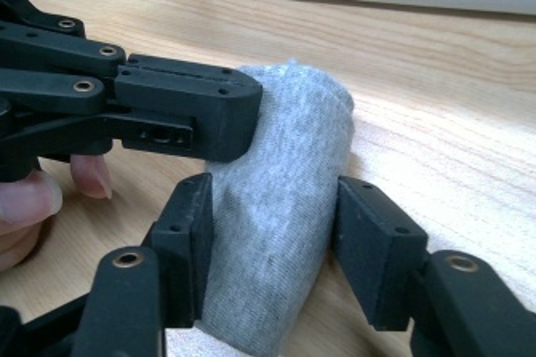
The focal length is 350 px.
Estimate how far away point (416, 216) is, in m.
0.107
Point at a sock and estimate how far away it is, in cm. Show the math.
Pixel: (284, 184)
Opposite edges: (233, 345), (301, 65)
Size in the image = √((301 - 233)² + (345 - 65)²) = 288 px
True size ≈ 7.3 cm
Distance from the camera = focal length · true size / size in the image = 350 · 7.3 / 288 = 8.9 cm
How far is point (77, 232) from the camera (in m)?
0.159
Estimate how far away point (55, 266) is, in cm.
15.4
